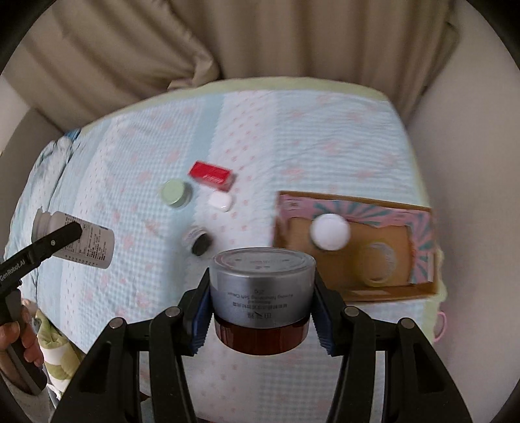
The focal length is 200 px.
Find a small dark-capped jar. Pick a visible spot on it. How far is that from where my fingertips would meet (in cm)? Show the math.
Where the fingertips would meet: at (262, 277), depth ≈ 12.9 cm
Small dark-capped jar: at (198, 242), depth ≈ 38.7 cm
Forward = object depth - fingertip depth = 38.7 - 12.9 = 25.8 cm
Right of the fingertips ≈ -12.7 cm
Down from the fingertips ≈ 0.5 cm
Distance = sqrt(forward^2 + right^2 + down^2) = sqrt(25.8^2 + (-12.7)^2 + 0.5^2) = 28.8 cm
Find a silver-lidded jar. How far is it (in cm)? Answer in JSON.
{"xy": [261, 286], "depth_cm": 7.9}
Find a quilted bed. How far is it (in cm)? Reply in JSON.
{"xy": [129, 260], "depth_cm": 41.7}
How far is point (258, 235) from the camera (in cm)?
40.2
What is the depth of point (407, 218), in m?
0.33
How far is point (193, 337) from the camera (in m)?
0.07
